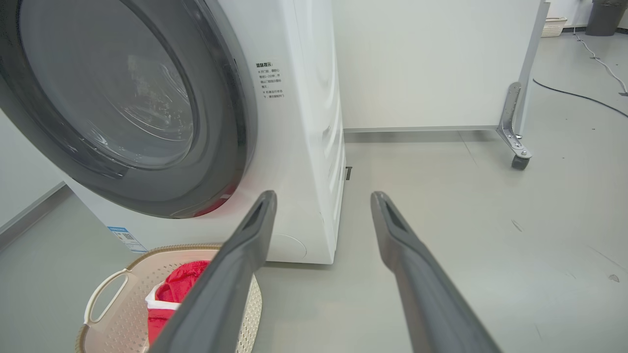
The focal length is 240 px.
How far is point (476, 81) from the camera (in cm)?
75.5
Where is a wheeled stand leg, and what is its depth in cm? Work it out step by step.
Pixel: (504, 129)
Edge pixels: (507, 95), (518, 169)
Apparent size = sqrt((518 - 507)^2 + (169 - 95)^2) = 75 px
True size ≈ 24.4 cm
Depth = focal length * true size / apparent size = 240 * 24.4 / 75 = 78.1 cm
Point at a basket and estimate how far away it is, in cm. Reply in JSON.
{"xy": [112, 334], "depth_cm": 41.3}
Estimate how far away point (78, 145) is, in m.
0.423
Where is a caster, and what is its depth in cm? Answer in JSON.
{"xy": [520, 162], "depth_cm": 72.7}
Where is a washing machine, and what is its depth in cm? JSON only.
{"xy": [110, 102], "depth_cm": 42.2}
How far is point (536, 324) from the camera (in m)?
0.410
